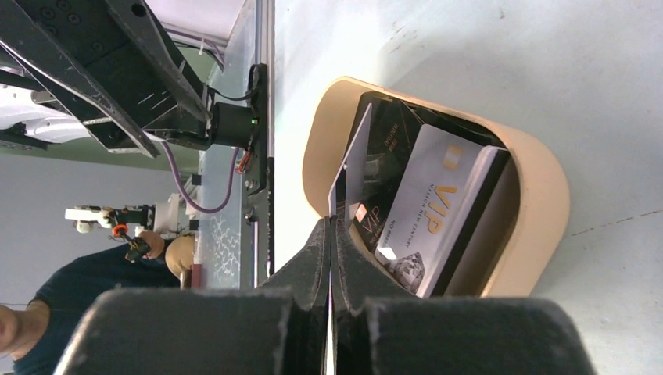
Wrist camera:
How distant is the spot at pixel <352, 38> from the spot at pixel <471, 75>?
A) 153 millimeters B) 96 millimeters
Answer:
A) 153 millimeters
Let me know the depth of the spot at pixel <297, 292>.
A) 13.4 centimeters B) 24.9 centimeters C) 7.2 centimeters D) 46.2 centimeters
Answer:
C) 7.2 centimeters
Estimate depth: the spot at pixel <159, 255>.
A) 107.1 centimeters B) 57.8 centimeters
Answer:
A) 107.1 centimeters
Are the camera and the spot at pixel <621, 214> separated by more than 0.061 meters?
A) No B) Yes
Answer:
B) Yes
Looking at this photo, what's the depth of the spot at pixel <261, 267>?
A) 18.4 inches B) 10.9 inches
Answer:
A) 18.4 inches
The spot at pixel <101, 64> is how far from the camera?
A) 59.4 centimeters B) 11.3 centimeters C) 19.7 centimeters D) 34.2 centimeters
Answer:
C) 19.7 centimeters
